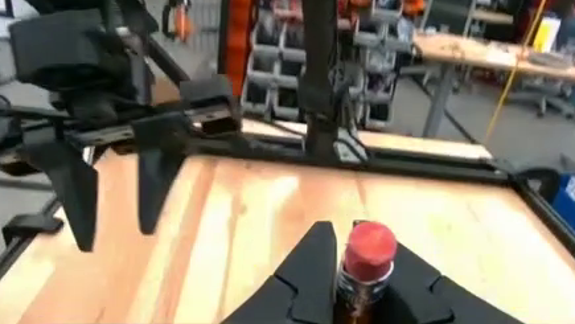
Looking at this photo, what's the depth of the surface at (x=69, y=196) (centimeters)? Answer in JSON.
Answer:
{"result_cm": 28.2}
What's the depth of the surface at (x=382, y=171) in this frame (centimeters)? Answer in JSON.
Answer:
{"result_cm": 75.3}
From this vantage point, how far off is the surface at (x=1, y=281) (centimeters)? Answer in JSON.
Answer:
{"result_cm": 44.2}
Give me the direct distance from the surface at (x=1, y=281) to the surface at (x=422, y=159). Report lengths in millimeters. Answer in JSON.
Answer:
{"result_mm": 663}
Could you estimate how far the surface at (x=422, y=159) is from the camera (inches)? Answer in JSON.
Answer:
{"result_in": 31.4}
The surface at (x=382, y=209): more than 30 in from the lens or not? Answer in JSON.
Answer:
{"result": false}
